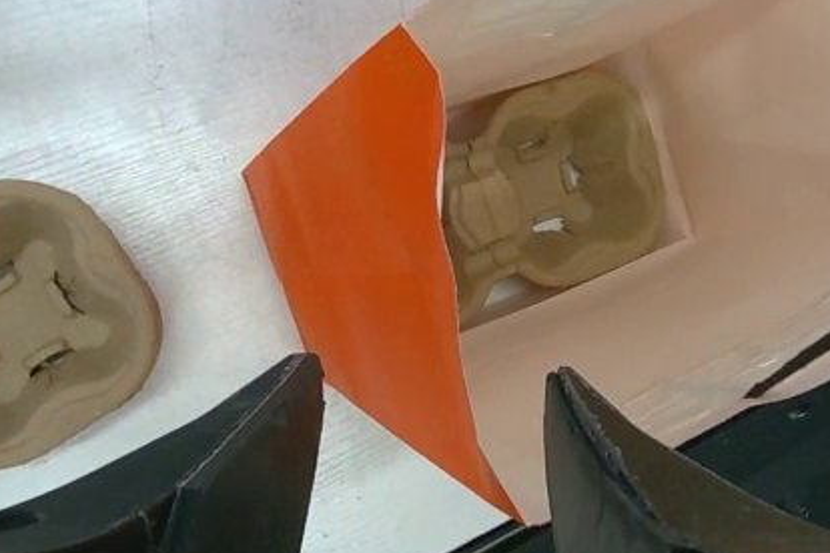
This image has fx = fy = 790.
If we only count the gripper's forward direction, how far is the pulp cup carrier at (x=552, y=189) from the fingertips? 0.225 metres.
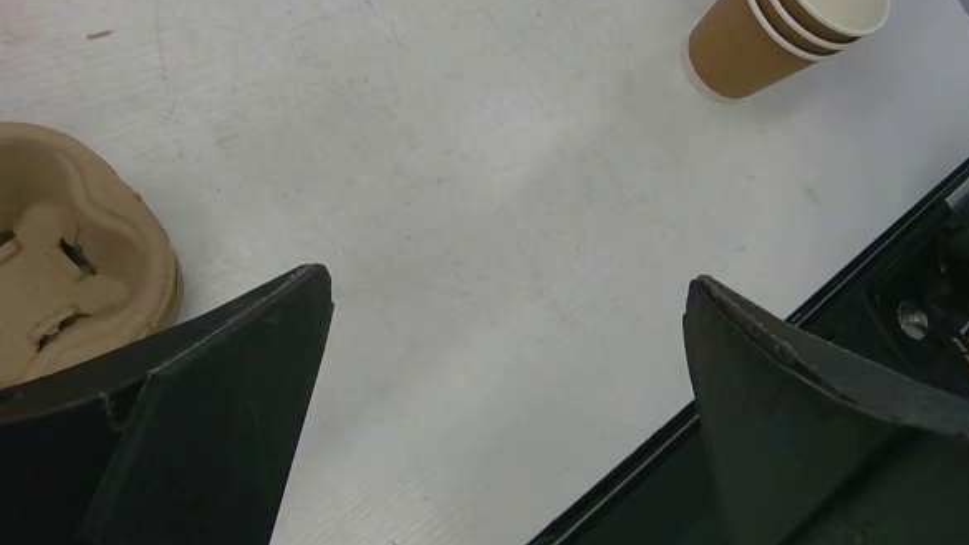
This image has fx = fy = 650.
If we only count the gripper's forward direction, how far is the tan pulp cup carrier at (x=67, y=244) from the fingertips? 0.079 metres.
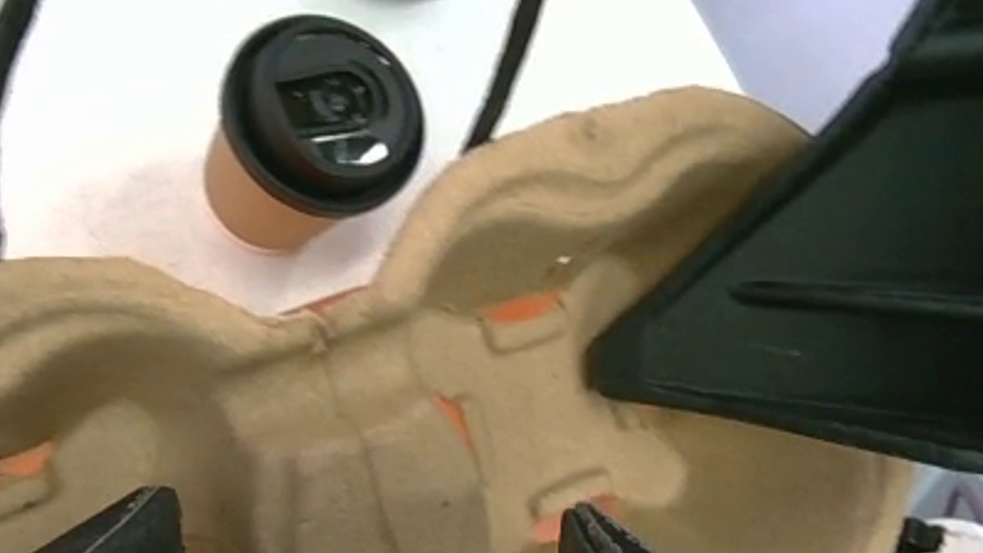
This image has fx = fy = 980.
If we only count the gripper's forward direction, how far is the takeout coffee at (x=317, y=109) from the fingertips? 0.259 metres.
